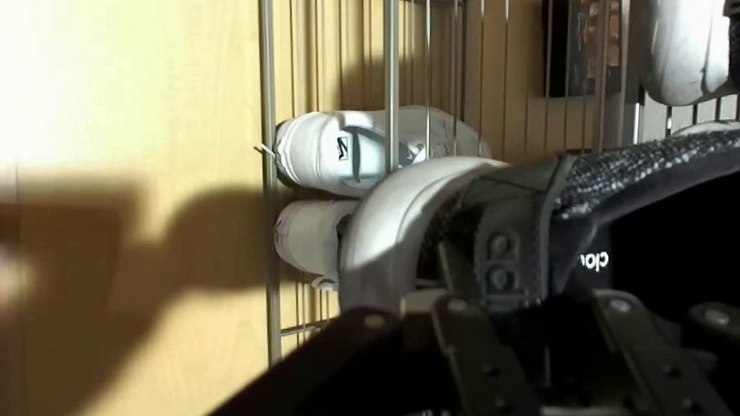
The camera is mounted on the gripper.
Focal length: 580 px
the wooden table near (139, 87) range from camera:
556 millimeters.
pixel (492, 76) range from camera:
840 millimeters.
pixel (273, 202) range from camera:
643 millimeters.
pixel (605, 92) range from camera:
930 millimeters.
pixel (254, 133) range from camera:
629 millimeters.
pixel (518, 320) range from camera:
138 millimeters.
